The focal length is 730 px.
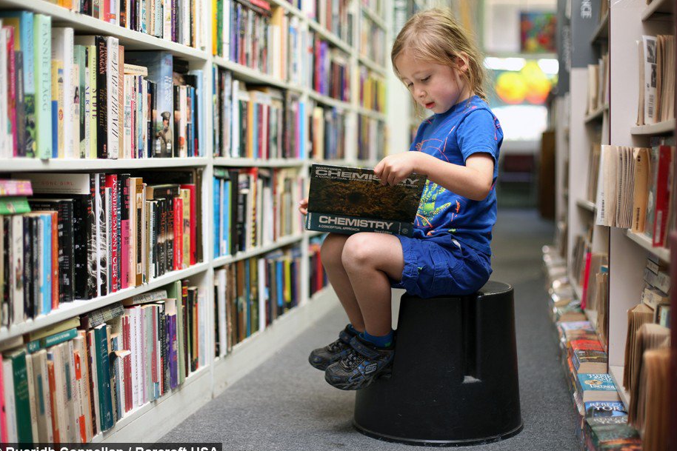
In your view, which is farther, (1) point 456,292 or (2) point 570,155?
(2) point 570,155

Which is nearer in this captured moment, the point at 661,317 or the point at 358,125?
the point at 661,317

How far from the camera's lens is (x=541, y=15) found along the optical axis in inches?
455

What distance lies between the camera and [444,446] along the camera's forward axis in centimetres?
163

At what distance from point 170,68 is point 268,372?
3.33 feet

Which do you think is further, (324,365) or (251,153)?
(251,153)

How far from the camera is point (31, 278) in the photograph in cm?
127

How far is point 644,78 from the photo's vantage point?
5.04 feet

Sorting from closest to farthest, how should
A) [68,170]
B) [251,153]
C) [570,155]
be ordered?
[68,170]
[251,153]
[570,155]

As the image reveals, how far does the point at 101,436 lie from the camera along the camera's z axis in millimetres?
1493

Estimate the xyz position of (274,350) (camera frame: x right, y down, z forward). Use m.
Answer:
(-0.22, 0.44, 2.56)

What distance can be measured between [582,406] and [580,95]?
5.50 ft

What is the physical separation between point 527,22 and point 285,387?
34.7 ft

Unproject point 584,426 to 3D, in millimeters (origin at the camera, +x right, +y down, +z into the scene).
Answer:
(509, 416, 1521)

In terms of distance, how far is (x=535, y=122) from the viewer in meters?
11.6

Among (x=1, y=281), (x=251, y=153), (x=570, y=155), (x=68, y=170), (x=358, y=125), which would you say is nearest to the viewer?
(x=1, y=281)

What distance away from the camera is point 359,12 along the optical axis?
151 inches

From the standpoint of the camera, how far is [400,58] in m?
1.66

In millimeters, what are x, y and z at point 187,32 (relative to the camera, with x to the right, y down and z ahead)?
(-387, -494, 1880)

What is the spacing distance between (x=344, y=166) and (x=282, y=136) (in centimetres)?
112

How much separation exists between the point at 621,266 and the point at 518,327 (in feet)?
3.97

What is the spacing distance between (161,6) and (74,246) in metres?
0.66

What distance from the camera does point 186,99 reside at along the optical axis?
1864mm
